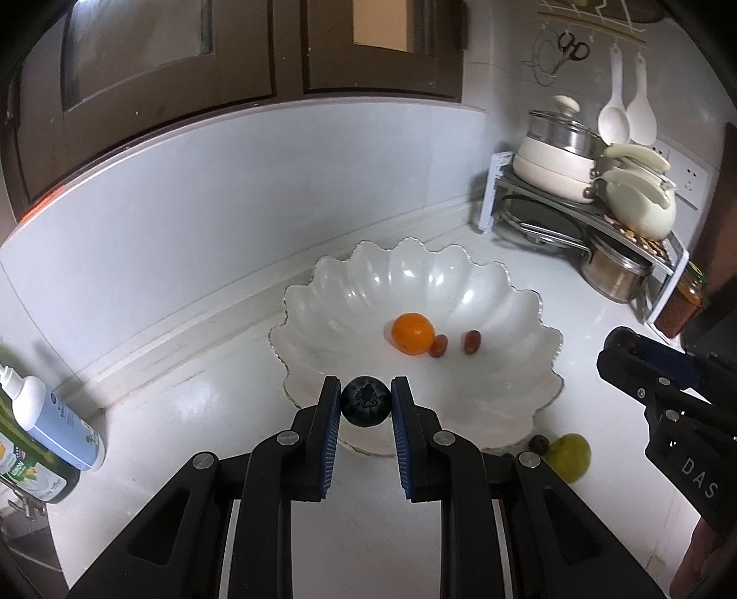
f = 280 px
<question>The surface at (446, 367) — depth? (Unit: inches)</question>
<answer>Close to 11.4 inches.</answer>
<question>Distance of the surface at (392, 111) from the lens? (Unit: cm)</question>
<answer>Maybe 31.1 centimeters.</answer>
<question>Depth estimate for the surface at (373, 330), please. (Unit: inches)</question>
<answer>Approximately 12.9 inches.</answer>
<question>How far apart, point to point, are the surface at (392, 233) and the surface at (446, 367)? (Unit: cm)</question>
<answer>Looks like 24.2 centimeters.</answer>
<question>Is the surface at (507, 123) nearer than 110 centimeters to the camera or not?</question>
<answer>Yes.</answer>
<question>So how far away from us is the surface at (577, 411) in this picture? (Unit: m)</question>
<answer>The camera is 0.243 meters from the surface at (577, 411).</answer>
